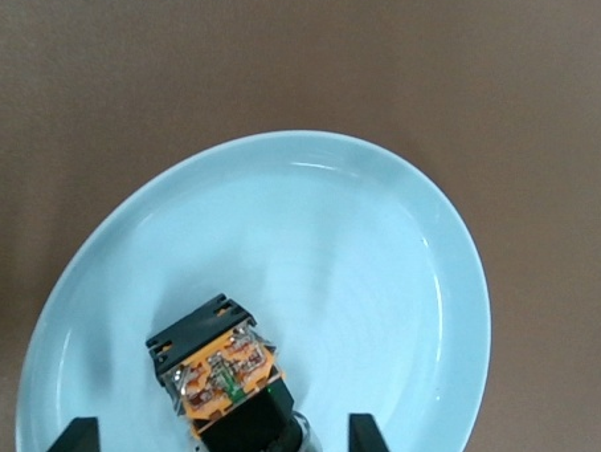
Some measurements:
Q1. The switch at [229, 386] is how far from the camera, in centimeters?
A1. 15.5 centimeters

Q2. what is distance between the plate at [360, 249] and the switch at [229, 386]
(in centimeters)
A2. 7.7 centimeters

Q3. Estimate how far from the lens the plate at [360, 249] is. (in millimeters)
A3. 203 millimeters

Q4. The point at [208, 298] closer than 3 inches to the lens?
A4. no

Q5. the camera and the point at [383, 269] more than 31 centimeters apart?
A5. no

